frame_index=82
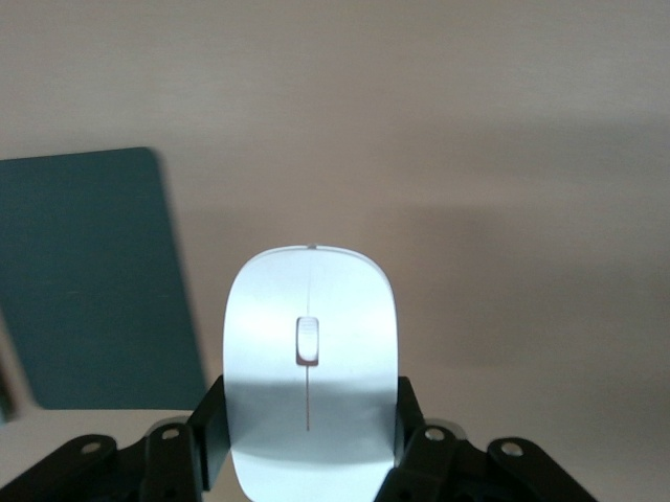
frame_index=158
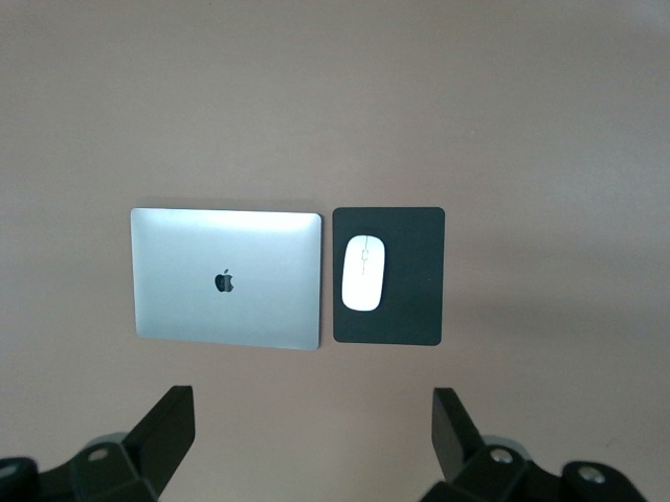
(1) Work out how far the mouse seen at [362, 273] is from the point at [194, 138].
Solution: Approximately 32.8 cm
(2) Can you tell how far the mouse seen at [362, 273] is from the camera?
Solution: Approximately 60.0 cm
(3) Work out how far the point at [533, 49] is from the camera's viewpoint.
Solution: Approximately 54.8 cm
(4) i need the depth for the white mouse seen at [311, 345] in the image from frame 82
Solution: Approximately 13.0 cm
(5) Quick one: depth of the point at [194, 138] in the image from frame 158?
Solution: Approximately 61.6 cm
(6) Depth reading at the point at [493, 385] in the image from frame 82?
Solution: Approximately 29.9 cm
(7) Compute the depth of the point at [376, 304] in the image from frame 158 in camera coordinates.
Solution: Approximately 61.0 cm
